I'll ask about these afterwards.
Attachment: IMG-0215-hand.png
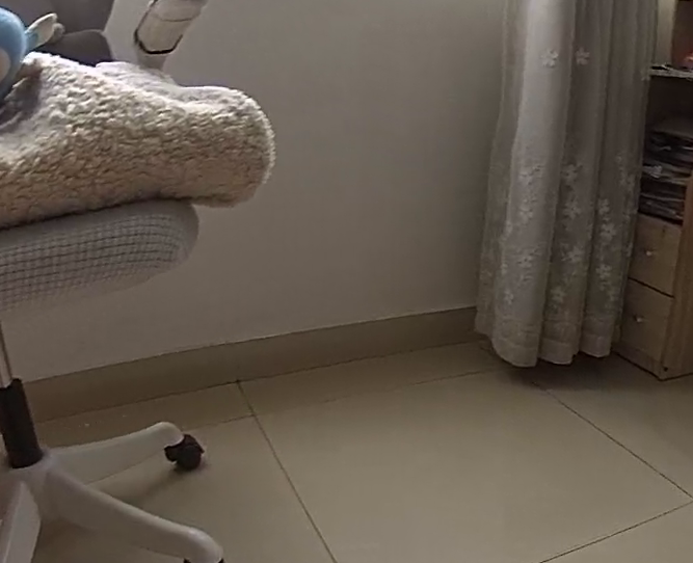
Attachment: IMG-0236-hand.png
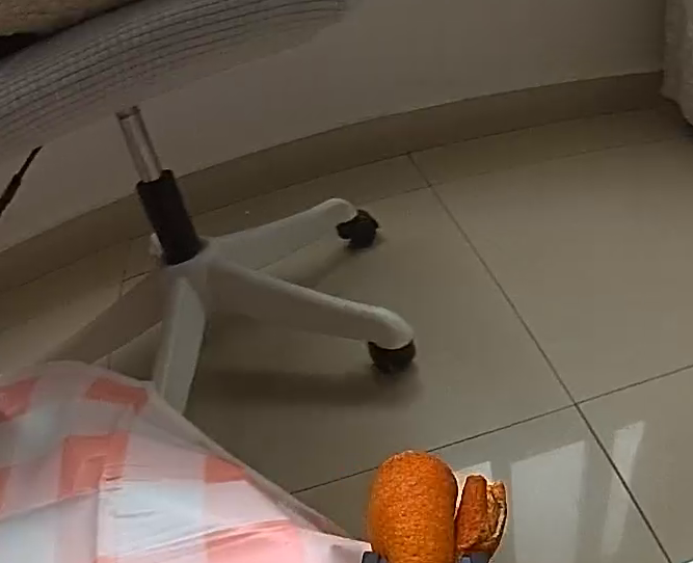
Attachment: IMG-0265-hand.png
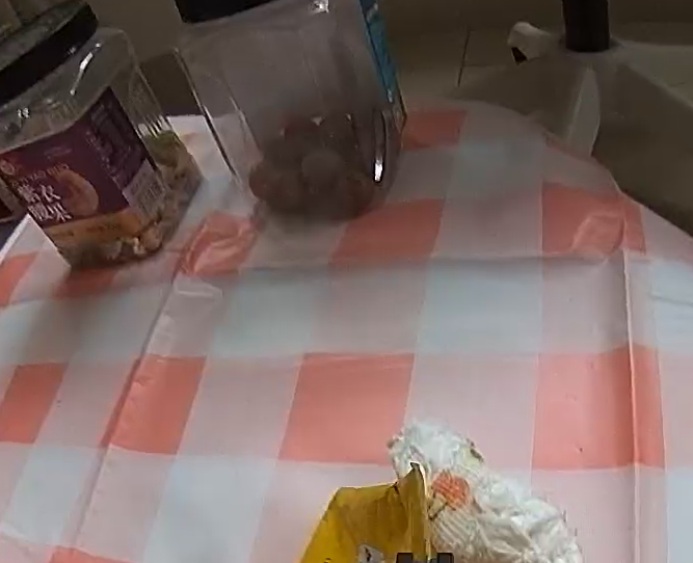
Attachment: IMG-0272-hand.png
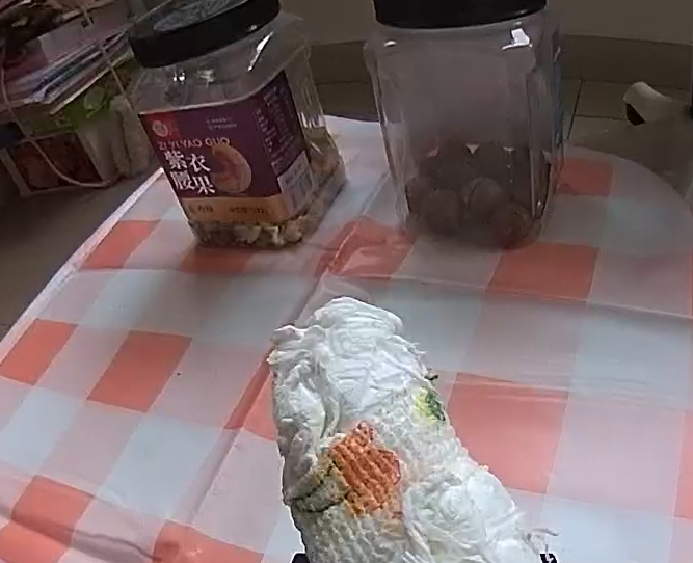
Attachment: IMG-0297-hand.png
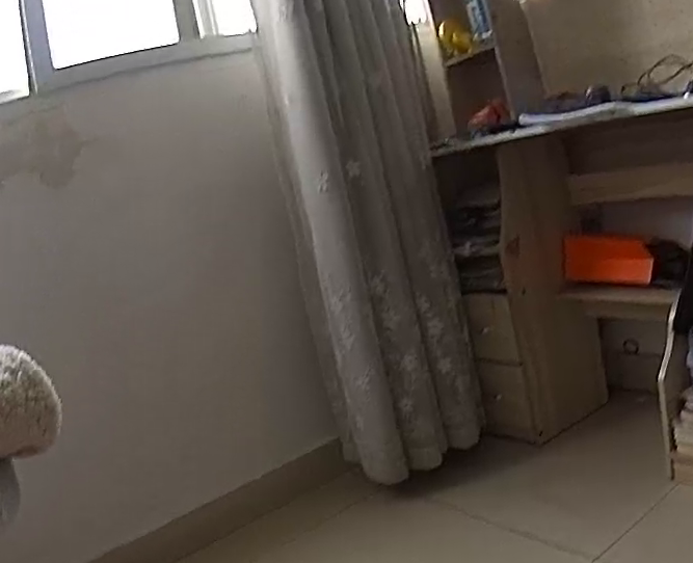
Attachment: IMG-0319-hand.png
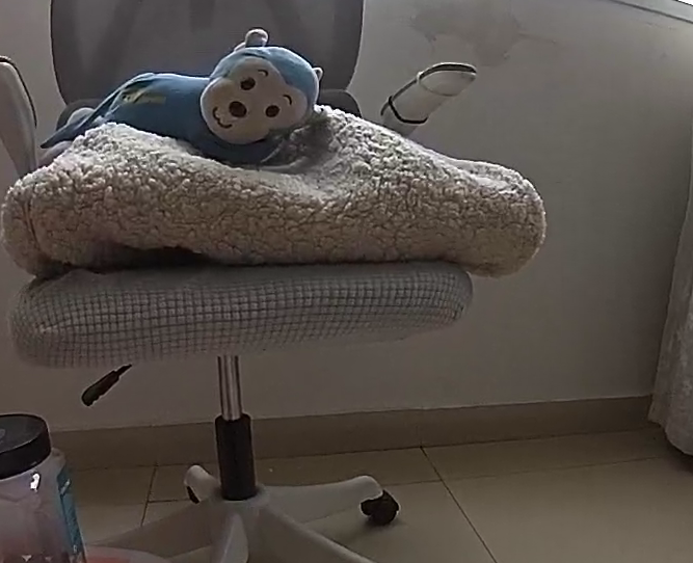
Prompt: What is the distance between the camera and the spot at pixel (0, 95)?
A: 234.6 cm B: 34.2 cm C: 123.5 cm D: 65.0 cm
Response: D

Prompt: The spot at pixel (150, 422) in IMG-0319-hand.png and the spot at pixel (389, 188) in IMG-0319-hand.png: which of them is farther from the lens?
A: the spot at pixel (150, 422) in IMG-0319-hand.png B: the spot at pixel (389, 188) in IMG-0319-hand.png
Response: A

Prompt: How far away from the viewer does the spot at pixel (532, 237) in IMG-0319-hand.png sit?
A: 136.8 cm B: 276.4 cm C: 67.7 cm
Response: C

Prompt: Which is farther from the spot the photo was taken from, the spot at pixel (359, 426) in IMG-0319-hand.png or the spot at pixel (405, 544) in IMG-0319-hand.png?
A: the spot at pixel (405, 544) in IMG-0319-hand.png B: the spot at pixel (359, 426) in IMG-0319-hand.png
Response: B

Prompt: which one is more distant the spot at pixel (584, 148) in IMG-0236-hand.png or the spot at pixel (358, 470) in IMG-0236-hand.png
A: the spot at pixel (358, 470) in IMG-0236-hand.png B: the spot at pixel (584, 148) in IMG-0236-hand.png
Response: B

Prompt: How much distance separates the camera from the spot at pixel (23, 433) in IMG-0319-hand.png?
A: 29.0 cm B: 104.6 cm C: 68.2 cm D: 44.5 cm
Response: D

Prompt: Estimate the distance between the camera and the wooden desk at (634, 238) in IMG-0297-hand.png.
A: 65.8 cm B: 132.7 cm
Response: B

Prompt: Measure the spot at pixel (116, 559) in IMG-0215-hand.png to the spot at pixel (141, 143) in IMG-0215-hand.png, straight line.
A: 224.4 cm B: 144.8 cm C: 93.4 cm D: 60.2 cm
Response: D

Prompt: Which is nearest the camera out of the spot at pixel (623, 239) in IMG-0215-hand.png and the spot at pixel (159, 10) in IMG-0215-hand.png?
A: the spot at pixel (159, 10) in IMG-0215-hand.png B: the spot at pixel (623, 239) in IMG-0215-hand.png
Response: A

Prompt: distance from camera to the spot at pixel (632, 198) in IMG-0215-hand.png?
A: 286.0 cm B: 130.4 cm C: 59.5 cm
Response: B

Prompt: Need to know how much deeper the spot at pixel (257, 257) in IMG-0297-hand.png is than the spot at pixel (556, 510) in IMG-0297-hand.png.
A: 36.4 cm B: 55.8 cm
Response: A

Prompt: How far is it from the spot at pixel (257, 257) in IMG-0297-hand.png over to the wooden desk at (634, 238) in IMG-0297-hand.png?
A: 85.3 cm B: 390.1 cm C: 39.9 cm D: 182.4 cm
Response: A

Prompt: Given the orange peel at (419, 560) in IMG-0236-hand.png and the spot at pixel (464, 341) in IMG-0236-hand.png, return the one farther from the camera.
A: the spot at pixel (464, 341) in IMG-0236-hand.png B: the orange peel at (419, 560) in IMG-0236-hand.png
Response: A

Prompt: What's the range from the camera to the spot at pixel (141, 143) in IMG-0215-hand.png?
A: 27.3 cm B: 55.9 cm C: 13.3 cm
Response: B

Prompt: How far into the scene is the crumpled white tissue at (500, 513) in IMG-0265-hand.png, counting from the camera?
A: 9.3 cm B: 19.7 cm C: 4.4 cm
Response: B

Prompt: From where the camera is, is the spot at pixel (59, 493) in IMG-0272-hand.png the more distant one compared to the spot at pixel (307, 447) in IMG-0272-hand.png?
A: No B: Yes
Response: B

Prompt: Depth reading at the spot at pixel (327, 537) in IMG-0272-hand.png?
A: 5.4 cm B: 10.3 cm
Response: B

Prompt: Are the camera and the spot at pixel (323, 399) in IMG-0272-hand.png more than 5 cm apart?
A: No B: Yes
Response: B

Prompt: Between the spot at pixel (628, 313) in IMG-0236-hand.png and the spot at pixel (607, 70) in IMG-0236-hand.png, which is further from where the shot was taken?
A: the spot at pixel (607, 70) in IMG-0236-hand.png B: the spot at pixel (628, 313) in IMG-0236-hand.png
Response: A

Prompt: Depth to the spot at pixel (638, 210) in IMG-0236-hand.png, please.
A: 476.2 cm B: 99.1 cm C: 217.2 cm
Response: B

